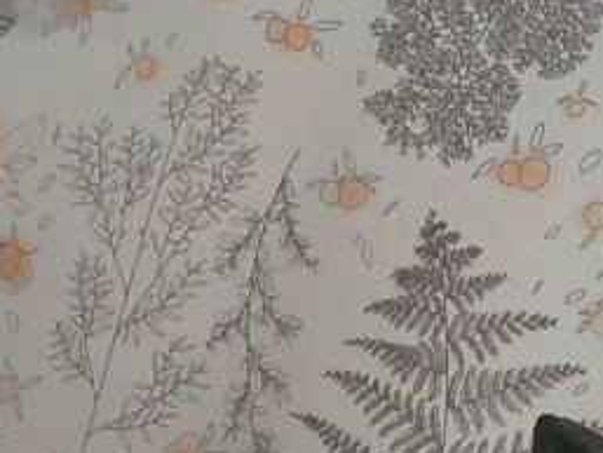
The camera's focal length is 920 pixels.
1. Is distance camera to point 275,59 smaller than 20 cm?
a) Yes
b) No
b
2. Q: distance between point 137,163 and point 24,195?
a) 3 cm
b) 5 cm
b
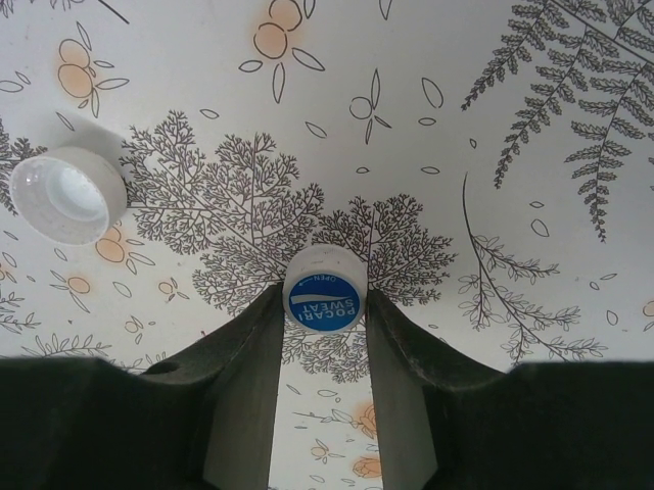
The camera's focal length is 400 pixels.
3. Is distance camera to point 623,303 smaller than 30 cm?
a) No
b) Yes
b
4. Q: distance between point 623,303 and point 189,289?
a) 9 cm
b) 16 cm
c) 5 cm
b
